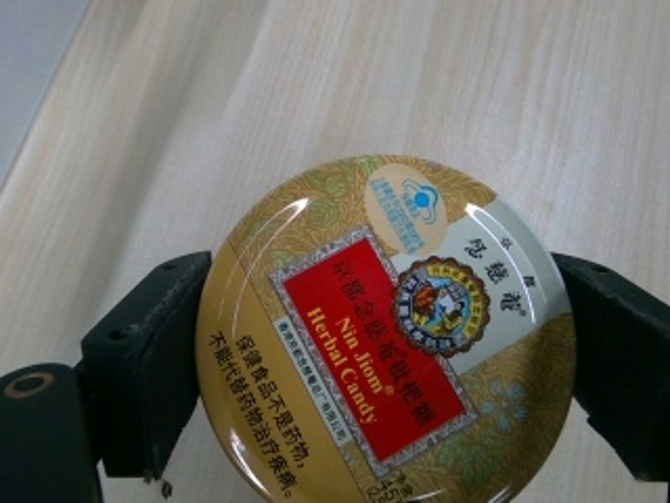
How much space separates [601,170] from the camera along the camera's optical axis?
16.4cm

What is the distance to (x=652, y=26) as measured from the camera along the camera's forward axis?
0.178 meters

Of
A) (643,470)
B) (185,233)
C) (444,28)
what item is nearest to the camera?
(643,470)

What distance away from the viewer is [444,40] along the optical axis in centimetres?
17.1

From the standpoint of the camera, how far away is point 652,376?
68 millimetres

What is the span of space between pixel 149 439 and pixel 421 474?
1.71 inches

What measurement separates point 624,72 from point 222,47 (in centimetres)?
15.3

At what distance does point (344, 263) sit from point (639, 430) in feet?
0.175

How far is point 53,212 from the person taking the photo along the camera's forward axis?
148 millimetres

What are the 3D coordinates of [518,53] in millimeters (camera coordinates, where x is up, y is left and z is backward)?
(75, -70, -172)

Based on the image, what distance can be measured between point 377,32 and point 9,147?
13.5 centimetres

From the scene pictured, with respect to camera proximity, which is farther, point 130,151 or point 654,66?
point 654,66

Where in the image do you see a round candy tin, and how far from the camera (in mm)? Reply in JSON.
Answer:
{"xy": [386, 334], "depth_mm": 77}

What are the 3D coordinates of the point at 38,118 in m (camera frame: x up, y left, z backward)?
(0.045, 0.101, -0.155)

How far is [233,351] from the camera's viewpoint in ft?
0.256

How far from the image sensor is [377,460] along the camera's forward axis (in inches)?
2.94

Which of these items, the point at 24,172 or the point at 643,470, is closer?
the point at 643,470

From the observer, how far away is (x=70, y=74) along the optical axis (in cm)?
15.9
